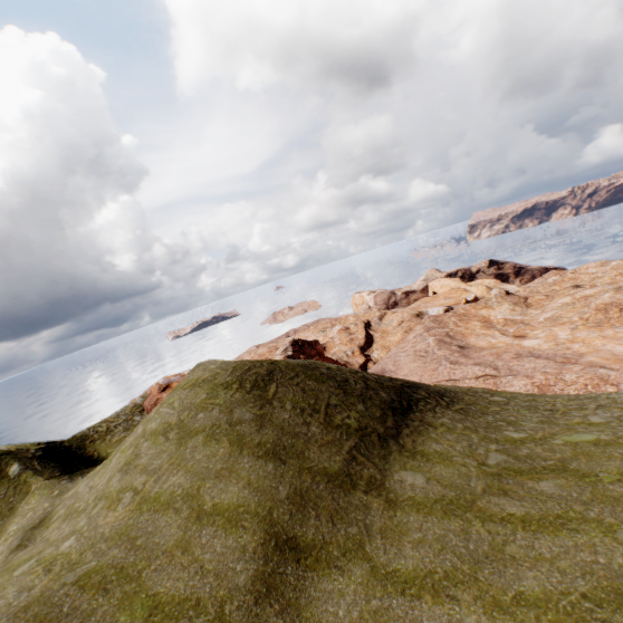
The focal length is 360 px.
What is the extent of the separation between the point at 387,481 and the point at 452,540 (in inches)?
120

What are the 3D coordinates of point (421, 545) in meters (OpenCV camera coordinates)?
(3.31, 7.14, 10.71)

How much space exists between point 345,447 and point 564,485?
7.68 m

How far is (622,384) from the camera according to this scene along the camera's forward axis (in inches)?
947

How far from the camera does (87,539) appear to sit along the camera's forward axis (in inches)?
487

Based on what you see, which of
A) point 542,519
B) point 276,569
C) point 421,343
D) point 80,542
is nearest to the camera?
point 276,569

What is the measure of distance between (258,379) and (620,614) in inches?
575

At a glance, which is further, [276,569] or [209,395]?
[209,395]

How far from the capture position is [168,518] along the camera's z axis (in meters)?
12.2

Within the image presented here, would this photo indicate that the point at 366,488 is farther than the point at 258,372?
No

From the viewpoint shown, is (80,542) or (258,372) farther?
(258,372)

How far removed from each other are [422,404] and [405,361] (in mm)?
25822

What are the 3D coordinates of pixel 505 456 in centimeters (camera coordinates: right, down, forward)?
(808, 615, 1517)

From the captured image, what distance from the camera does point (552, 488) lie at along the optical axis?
12493 mm

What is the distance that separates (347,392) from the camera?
1892 centimetres

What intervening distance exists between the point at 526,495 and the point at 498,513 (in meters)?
1.55

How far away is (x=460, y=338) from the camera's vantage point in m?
43.3

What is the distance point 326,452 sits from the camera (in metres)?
14.5

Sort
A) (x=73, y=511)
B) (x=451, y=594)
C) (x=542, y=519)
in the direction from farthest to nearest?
(x=73, y=511), (x=542, y=519), (x=451, y=594)

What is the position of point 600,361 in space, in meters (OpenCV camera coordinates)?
(21.63, 3.91, 27.92)

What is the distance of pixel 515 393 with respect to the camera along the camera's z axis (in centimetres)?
2751

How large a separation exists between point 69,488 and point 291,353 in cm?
2076

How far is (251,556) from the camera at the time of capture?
10428mm
